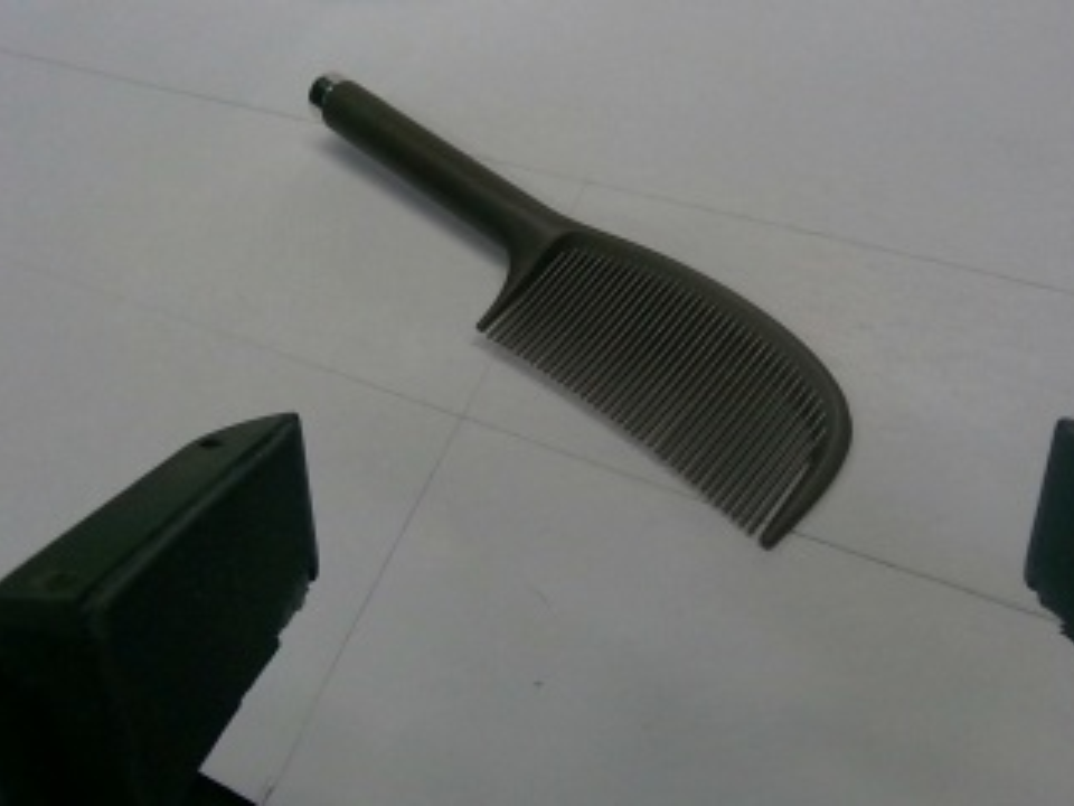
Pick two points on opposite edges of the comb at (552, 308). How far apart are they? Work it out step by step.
Real size ≈ 4.5 cm
Endpoints: (518, 354), (607, 236)
Size in the image = √((607 − 518)² + (354 − 236)²) = 148 px
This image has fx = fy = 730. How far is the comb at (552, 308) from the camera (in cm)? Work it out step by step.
Distance = focal length × real size / size in the image = 730 × 4.5 / 148 = 22.2 cm
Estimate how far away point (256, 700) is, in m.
0.187
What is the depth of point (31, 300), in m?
0.257
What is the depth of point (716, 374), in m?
0.203
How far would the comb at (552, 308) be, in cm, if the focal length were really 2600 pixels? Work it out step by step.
Distance = focal length × real size / size in the image = 2600 × 4.5 / 148 = 79.1 cm
